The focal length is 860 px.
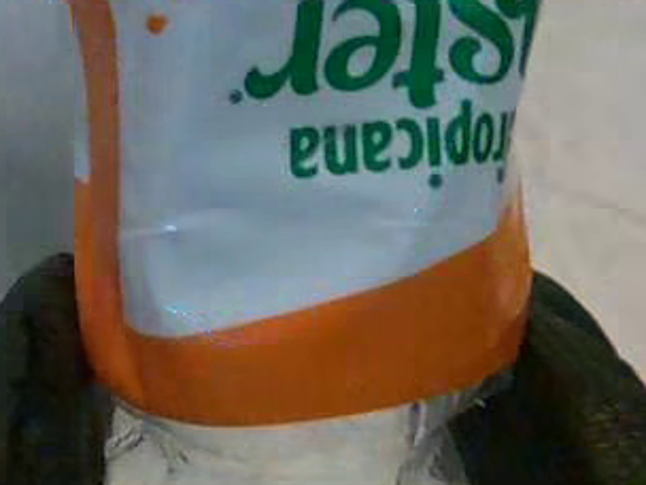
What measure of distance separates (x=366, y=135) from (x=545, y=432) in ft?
0.088

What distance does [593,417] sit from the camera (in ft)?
0.219

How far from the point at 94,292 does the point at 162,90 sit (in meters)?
0.018

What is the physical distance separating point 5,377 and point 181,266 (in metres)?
0.017

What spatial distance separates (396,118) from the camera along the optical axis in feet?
0.206

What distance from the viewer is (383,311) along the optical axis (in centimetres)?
6.5

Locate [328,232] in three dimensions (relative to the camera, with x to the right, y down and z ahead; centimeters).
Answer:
(0.0, -0.1, 6.3)

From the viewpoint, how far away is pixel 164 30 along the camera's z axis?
0.060 meters

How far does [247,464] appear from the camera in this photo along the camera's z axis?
6.8 cm

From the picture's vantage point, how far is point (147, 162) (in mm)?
63

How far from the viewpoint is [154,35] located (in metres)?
0.060

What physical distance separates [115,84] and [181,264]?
0.014 metres

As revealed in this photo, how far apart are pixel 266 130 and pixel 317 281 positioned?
1.1 centimetres

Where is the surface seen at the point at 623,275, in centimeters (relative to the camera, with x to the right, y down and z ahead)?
(16.4, 1.8, 50.6)

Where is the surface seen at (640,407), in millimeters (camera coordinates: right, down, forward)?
(24, 12, 69)

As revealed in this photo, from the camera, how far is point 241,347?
6.4 cm

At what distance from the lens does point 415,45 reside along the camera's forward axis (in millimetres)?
62
